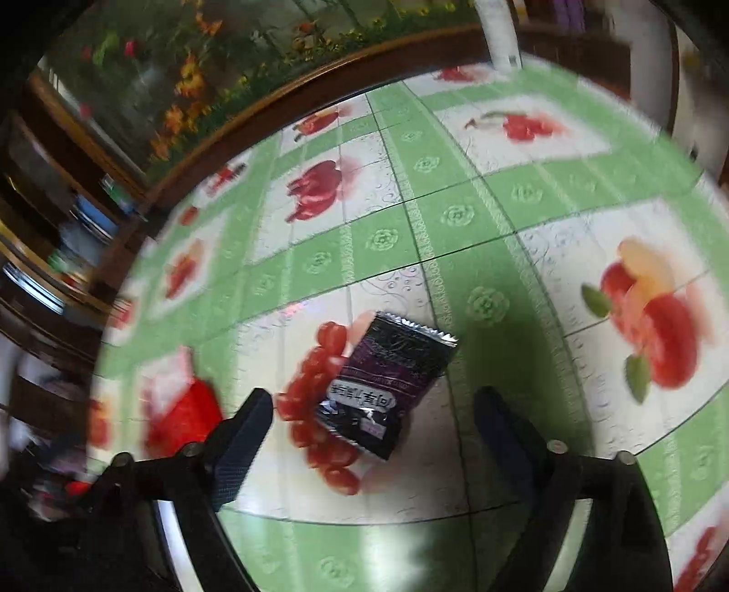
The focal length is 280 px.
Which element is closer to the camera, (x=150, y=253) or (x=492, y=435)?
(x=492, y=435)

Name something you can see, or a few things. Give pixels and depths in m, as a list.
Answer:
- dark purple snack packet [387, 387]: 0.120 m

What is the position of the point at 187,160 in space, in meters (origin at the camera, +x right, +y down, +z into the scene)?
(-0.786, -0.649, 0.869)

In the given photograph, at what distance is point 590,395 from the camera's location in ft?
0.309

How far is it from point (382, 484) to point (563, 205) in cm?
19.1

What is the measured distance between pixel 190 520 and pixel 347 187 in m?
0.242

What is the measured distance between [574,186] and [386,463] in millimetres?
206

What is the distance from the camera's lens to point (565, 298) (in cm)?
11.7

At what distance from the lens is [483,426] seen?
0.319ft

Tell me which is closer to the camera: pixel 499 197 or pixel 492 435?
pixel 492 435

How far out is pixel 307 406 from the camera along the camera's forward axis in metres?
0.146

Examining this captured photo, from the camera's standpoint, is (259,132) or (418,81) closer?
(418,81)

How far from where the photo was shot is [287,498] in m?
0.125

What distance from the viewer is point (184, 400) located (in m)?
0.167

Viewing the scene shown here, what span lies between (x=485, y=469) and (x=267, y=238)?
240 mm

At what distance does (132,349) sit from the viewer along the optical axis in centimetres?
28.2

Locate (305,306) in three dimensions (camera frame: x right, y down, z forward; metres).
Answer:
(-0.043, -0.004, 0.180)

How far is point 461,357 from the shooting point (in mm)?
128
